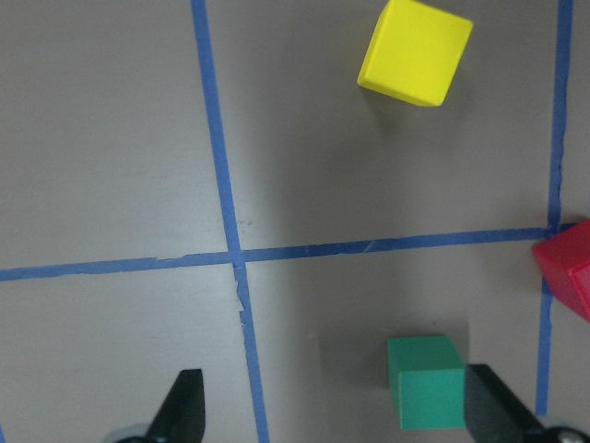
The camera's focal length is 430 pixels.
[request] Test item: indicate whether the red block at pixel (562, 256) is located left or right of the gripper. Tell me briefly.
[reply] Relative to the gripper, the red block at pixel (562, 256) is on the right.
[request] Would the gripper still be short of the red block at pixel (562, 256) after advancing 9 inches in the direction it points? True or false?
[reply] False.
